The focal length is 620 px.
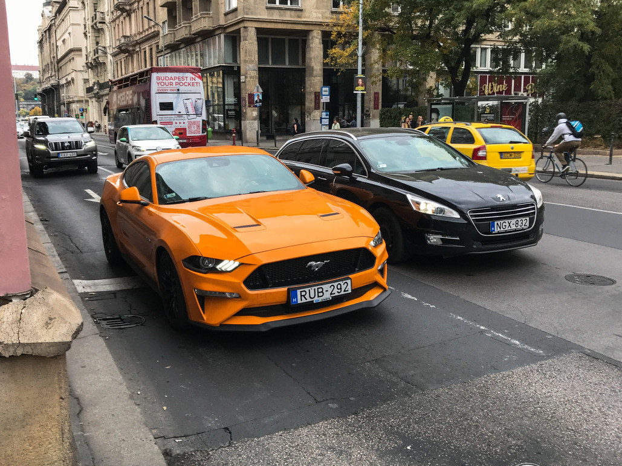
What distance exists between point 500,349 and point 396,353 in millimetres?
841

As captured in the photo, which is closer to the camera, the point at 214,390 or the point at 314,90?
the point at 214,390

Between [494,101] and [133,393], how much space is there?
24005 mm

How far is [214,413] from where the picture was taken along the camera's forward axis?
3993mm

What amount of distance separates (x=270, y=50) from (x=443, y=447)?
44.1 metres

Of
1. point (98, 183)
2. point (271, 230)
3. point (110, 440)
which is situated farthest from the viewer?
point (98, 183)

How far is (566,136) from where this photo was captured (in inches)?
660

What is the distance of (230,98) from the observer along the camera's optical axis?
45.9 metres

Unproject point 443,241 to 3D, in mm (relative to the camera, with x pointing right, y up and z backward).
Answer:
(1532, -93, -7173)

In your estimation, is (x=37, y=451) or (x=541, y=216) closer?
(x=37, y=451)

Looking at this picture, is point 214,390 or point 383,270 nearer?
point 214,390

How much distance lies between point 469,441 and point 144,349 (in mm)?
2754

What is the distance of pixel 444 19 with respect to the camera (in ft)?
97.5

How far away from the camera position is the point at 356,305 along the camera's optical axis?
5306 millimetres

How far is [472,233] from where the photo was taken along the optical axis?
7058 mm

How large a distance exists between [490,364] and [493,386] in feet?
1.29

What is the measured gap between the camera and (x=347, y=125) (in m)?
45.0

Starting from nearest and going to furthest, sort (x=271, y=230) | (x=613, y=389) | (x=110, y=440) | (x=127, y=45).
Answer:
(x=110, y=440) → (x=613, y=389) → (x=271, y=230) → (x=127, y=45)

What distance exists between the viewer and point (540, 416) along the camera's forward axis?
3874 mm

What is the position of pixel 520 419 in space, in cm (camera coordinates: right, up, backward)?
(129, -115, -384)

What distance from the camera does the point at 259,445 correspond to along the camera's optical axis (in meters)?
3.59

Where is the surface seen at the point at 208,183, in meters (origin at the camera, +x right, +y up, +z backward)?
(-1.04, 0.51, -6.33)

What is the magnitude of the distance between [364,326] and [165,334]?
176 cm
